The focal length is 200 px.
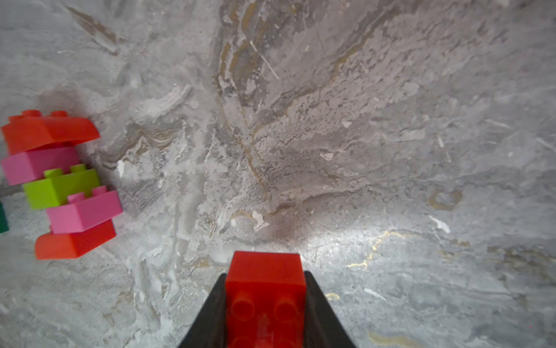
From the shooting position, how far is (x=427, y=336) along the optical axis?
133mm

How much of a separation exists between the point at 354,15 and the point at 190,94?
0.346 ft

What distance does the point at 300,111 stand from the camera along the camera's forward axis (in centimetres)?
12.0

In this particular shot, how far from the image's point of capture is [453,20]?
97mm

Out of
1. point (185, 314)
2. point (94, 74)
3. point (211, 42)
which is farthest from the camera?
point (185, 314)

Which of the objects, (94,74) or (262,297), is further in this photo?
(94,74)

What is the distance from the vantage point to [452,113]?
0.10 m

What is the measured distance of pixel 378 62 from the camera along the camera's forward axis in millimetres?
107

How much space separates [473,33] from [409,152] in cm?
5.5

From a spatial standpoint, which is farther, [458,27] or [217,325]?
[458,27]

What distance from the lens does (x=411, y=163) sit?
0.374 ft

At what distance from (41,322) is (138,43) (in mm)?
336

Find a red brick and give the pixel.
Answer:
[264, 288]

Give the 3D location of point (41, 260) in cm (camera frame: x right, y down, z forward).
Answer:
(-26.1, 8.9, 21.0)

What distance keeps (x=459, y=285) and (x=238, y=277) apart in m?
0.13

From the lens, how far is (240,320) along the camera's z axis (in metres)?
0.07

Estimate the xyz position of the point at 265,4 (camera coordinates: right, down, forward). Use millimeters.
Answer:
(-7, -89, 112)

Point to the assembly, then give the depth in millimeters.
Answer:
(60, 185), 140 millimeters

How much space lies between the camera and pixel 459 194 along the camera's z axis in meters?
0.11
